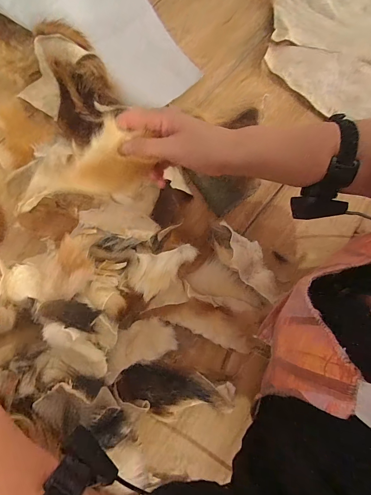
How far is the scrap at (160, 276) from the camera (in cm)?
46.6
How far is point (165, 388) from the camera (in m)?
0.437
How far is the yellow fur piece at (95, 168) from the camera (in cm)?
35.6
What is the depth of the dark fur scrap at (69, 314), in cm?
40.6
